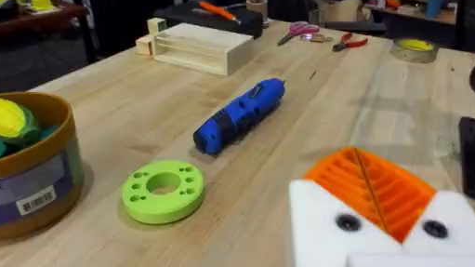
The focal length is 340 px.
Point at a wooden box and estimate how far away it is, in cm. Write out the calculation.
Pixel: (211, 50)
Endpoints: (153, 39), (250, 58)
Apparent size = sqrt((250 - 153)**2 + (58 - 39)**2) = 99 px
Actual size ~ 20.7 cm
Depth = focal length * actual size / apparent size = 340 * 20.7 / 99 = 71.1 cm
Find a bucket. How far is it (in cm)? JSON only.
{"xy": [31, 180], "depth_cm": 30.4}
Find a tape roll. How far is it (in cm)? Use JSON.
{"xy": [413, 50], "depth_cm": 78.2}
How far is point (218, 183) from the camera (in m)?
0.411
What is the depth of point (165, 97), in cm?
58.9
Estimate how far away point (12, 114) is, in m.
0.319
